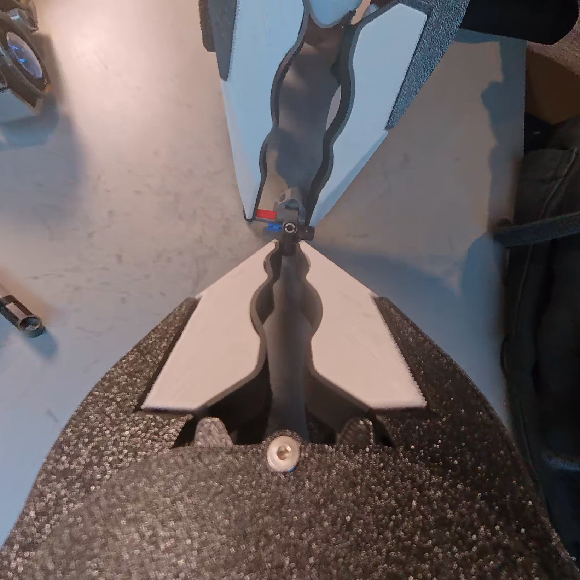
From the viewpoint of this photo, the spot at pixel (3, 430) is 12.2 cm away.
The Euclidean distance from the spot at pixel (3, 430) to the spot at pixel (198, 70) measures 20.4 cm.
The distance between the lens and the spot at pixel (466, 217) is 20.0 cm.
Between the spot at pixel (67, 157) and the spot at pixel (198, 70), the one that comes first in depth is the spot at pixel (67, 157).
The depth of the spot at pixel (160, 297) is 14.3 cm.
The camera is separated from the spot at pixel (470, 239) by 19.7 cm.
